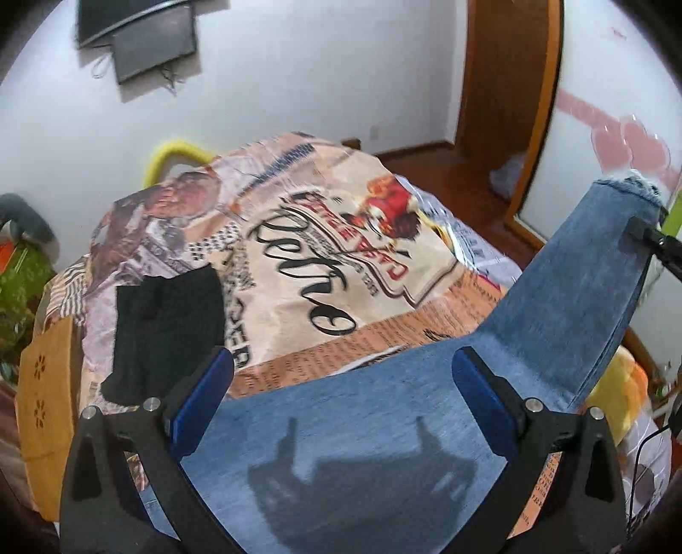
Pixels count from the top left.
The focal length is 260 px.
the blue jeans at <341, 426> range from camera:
20.0 cm
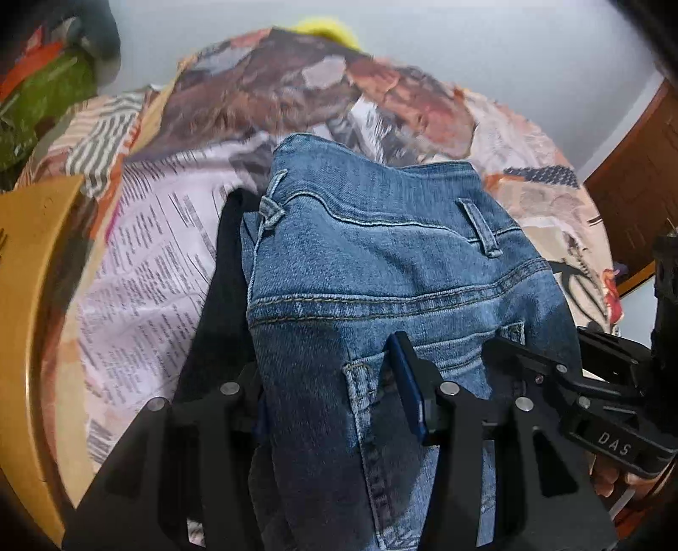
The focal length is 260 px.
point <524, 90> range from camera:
83.3 cm
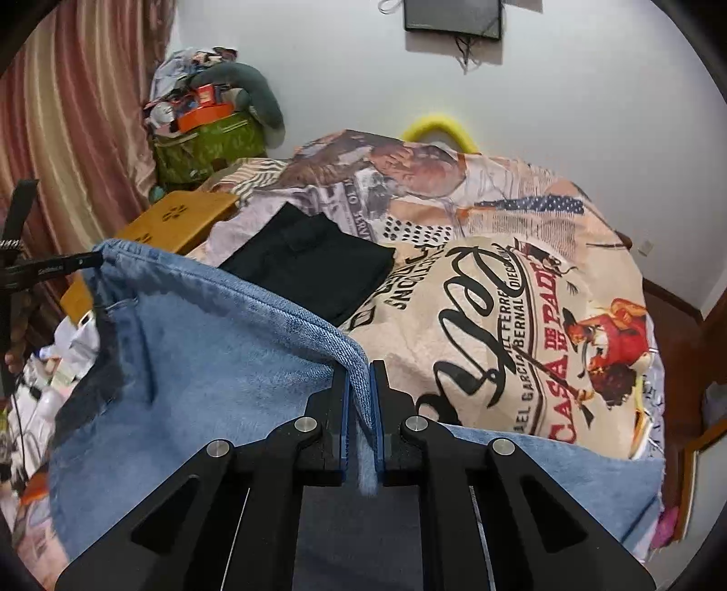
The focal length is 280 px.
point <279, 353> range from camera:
15.3 cm
